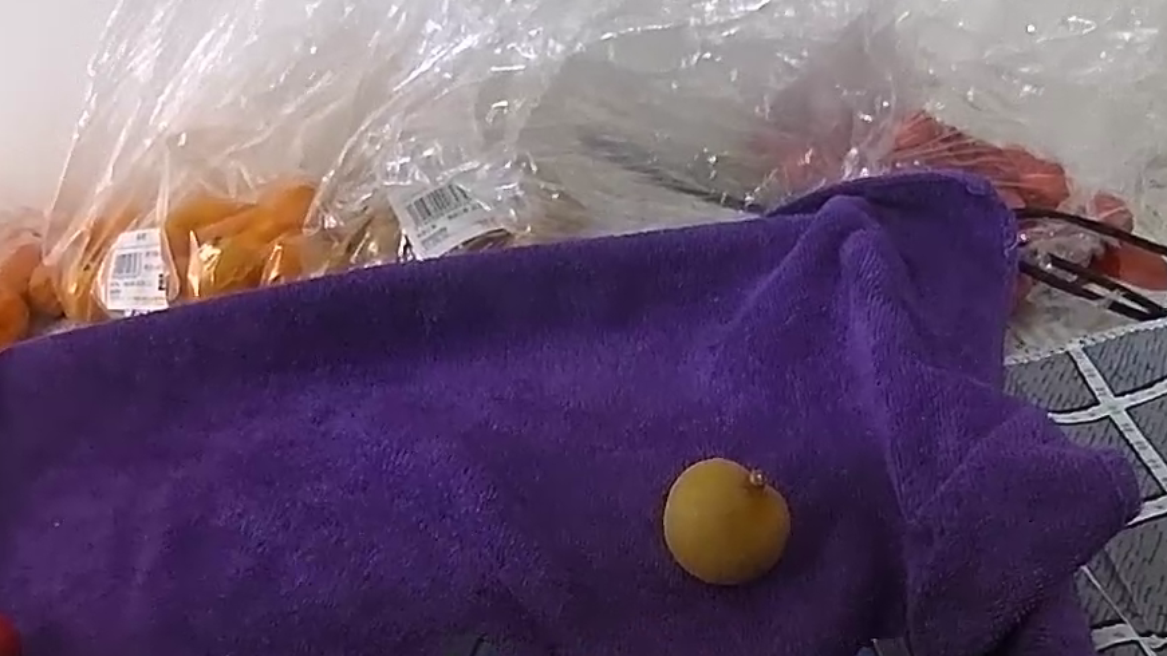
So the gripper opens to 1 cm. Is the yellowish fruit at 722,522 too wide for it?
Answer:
yep
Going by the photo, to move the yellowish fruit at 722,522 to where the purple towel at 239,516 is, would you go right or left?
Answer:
left
